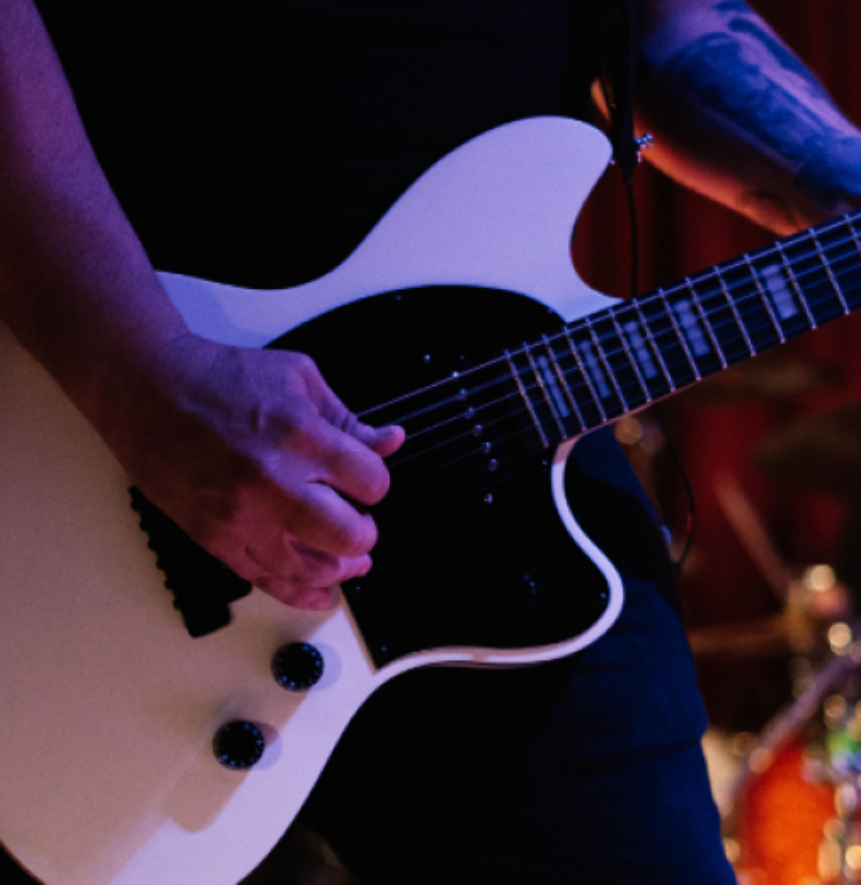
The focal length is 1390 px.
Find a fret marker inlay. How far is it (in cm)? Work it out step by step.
Location: (780, 290)
Edge pixels: (768, 266), (790, 319)
Span in the image = √((790 - 768)² + (319 - 266)²) = 57 px
True span ≈ 3.3 cm
Depth = focal length × true span / span in the image = 1390 × 3.3 / 57 = 80.5 cm
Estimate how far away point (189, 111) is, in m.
0.746
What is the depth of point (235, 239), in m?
0.750
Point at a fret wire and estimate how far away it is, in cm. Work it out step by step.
Location: (545, 392)
Edge pixels: (524, 342), (565, 438)
Span in the image = √((565 - 524)² + (438 - 342)²) = 104 px
True span ≈ 5.6 cm
Depth = focal length × true span / span in the image = 1390 × 5.6 / 104 = 74.8 cm
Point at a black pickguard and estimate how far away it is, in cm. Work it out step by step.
Location: (470, 518)
Edge pixels: (399, 293), (501, 647)
Span in the image = √((501 - 399)² + (647 - 293)²) = 368 px
True span ≈ 19.4 cm
Depth = focal length × true span / span in the image = 1390 × 19.4 / 368 = 73.3 cm
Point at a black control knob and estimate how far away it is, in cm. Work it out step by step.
Location: (298, 666)
Edge pixels: (273, 673), (322, 659)
Span in the image = √((322 - 273)² + (673 - 659)²) = 51 px
True span ≈ 2.6 cm
Depth = focal length × true span / span in the image = 1390 × 2.6 / 51 = 70.9 cm
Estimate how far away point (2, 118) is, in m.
0.659
